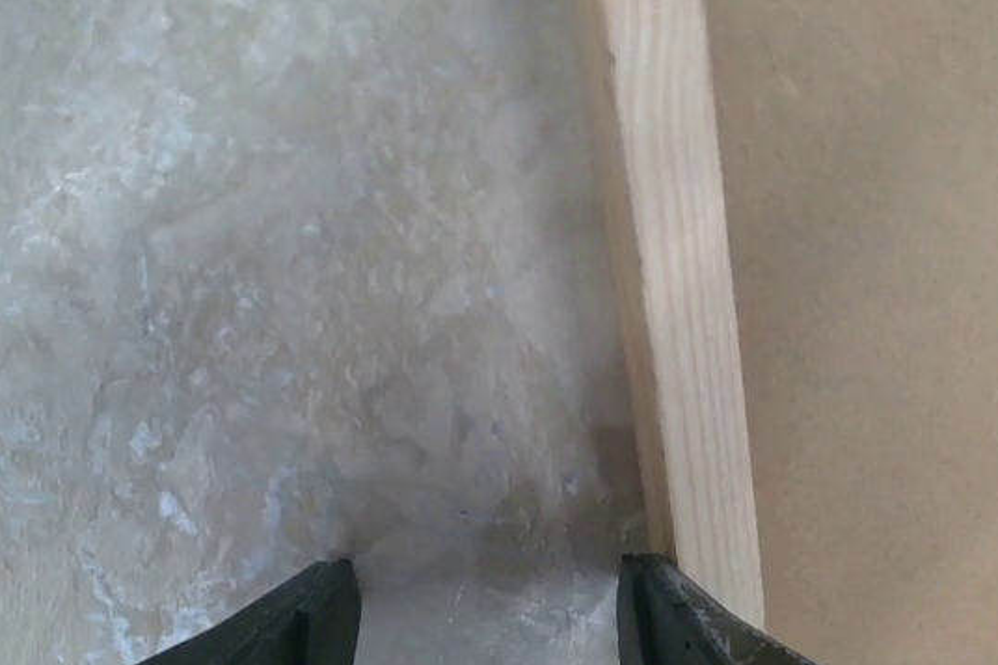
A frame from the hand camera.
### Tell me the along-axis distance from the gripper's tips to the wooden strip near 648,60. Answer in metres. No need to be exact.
approx. 0.05 metres

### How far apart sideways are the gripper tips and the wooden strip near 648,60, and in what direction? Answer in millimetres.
27 millimetres right

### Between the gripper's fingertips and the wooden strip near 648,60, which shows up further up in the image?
the wooden strip near 648,60

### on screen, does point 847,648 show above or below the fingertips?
below

